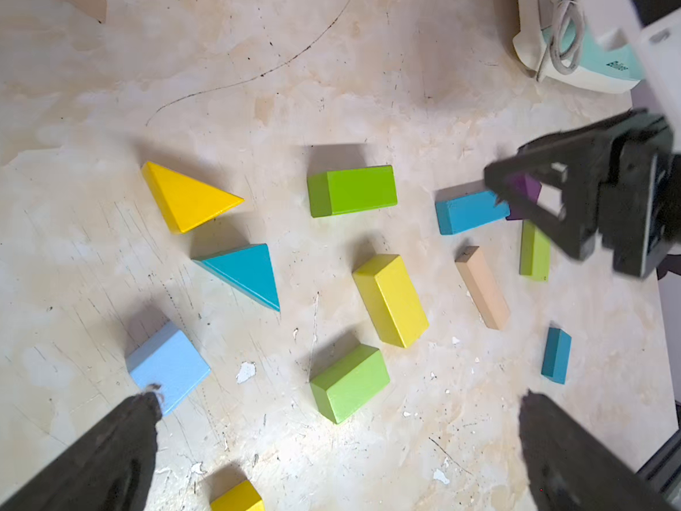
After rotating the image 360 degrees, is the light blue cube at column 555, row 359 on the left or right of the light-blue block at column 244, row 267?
right

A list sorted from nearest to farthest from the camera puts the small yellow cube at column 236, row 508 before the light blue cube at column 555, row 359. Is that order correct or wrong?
correct

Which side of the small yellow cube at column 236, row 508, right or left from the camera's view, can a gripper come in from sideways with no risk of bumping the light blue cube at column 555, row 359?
left

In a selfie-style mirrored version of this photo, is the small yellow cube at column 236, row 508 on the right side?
yes

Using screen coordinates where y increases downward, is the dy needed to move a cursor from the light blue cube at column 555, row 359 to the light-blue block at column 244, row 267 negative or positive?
negative

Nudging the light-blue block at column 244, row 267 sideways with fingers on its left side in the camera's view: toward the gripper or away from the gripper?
toward the gripper

